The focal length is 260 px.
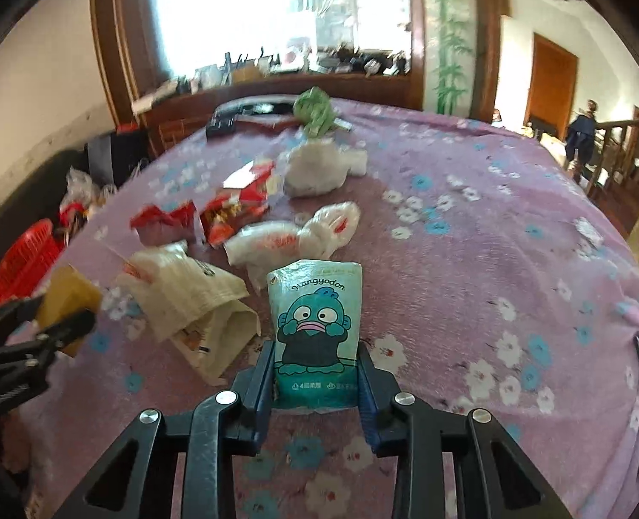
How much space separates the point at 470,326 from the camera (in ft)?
0.506

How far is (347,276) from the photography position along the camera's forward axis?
116mm

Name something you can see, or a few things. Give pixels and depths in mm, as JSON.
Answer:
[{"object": "teal cartoon tissue pack", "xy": [315, 323], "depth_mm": 106}]

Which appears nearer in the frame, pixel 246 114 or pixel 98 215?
pixel 98 215

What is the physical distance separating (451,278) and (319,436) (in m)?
0.148

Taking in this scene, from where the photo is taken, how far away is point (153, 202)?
1.000 ft

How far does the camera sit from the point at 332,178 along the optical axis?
0.251 meters

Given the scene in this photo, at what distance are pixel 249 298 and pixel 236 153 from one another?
30.7 centimetres

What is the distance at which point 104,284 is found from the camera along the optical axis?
7.88 inches

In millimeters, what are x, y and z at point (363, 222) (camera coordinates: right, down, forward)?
(41, -35, 239)

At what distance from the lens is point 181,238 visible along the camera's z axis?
222 millimetres

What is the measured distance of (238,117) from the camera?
0.492 meters

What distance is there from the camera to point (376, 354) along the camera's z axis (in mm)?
146

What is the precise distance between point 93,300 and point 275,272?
145 millimetres

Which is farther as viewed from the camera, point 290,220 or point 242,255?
point 290,220

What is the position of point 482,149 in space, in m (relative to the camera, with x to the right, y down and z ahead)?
(0.306, -0.213, 0.392)

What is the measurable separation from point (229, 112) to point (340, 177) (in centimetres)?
46.6

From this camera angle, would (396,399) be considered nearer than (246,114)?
Yes
